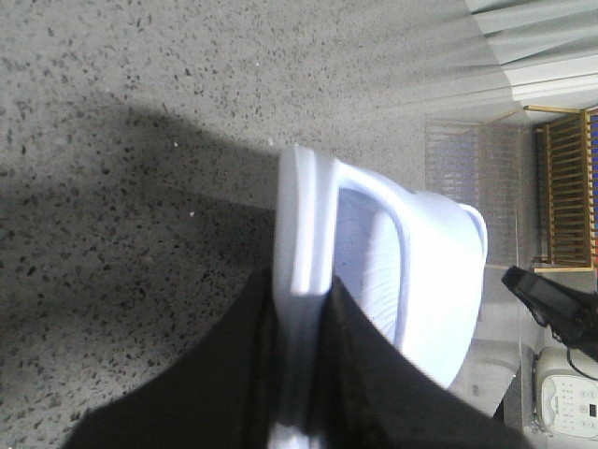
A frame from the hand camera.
> What depth does the camera see the surface at (136, 229) at?
Approx. 6.8 inches
> Find the real distance, not the image one, between the surface at (424, 315) and the surface at (4, 71).
Approx. 6.5 inches
> Check whether the surface at (4, 71) lies at a greater depth than the surface at (340, 71).
No
> Which has the larger distance to the camera, the surface at (17, 192) or the surface at (134, 345)?
The surface at (134, 345)
> Which lies at the greater depth: the surface at (87, 59) or the surface at (424, 315)?
The surface at (424, 315)
> Work out how far the surface at (17, 192) is from the surface at (136, 229).
Approx. 1.7 inches
